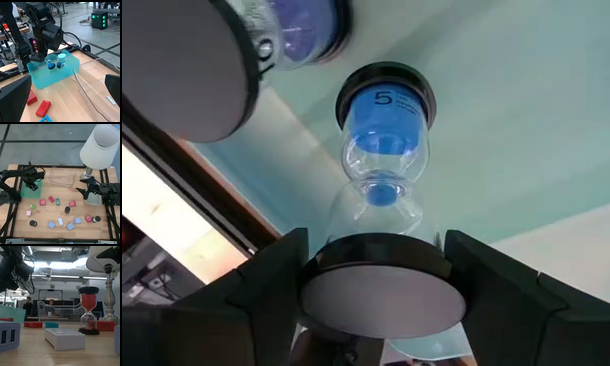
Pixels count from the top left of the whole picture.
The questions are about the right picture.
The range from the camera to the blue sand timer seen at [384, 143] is 0.124 metres.
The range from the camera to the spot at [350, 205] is 0.099 metres.
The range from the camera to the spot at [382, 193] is 0.103 metres.
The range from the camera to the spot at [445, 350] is 0.262 metres.
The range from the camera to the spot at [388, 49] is 0.168 metres.
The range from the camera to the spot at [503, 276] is 0.074 metres.
